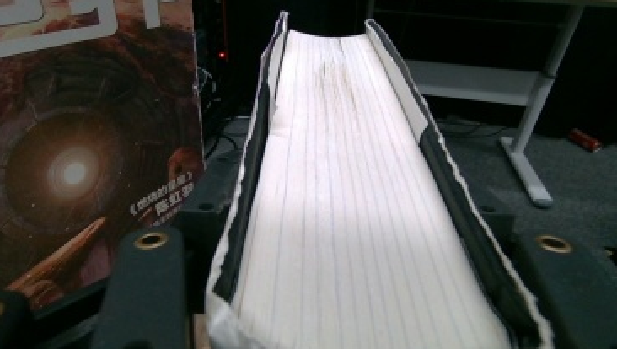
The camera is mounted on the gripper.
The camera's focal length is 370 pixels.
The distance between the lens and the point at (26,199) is 5.0 in.
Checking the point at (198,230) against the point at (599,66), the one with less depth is the point at (198,230).
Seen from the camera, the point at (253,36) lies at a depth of 65.4 in.
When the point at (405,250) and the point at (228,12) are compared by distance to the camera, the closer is the point at (405,250).
